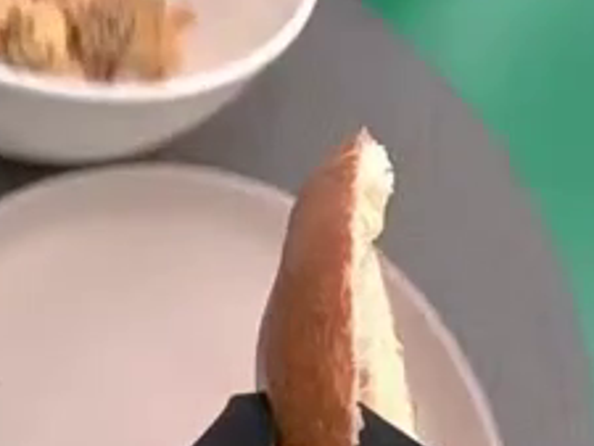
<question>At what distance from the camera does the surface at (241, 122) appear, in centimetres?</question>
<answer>30.8 centimetres.</answer>
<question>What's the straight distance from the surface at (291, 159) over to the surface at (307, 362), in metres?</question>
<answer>0.217 metres.</answer>
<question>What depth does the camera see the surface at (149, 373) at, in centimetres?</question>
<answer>24.2 centimetres.</answer>
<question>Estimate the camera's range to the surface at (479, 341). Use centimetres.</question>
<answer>30.3 centimetres.</answer>
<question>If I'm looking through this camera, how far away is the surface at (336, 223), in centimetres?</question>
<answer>10.4 centimetres.</answer>
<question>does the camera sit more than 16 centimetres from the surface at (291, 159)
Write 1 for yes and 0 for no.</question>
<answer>1</answer>
